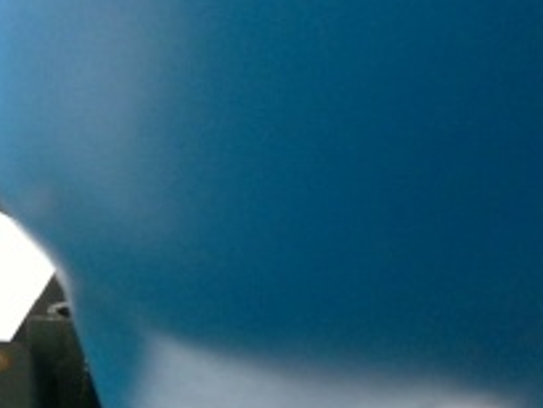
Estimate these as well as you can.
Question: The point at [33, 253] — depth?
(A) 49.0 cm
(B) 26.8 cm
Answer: B

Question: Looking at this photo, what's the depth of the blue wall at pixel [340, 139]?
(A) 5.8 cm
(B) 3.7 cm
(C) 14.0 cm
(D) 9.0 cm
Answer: B

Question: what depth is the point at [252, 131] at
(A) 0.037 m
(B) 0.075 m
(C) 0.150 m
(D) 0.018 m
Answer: A

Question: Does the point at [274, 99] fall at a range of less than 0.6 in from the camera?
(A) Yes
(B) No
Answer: B

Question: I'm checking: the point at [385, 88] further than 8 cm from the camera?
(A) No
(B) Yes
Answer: A

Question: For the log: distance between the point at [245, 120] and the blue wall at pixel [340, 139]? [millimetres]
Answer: 6 mm.

